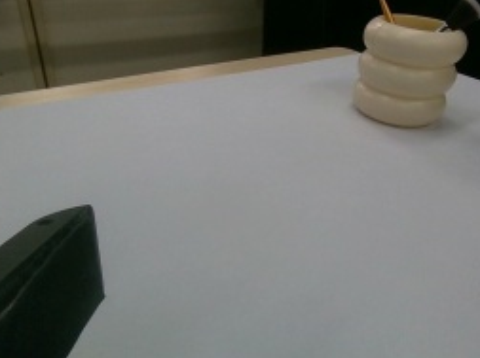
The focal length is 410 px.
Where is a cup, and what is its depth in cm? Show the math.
Position in the image: (412, 53)
Endpoints: (359, 58), (453, 81)
Size in the image = sqrt((453 - 359)**2 + (81 - 58)**2) = 97 px
Actual size ~ 9.8 cm
Depth = focal length * actual size / size in the image = 410 * 9.8 / 97 = 41.4 cm
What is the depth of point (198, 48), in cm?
175.1
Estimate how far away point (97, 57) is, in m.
1.525
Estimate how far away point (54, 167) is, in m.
0.325
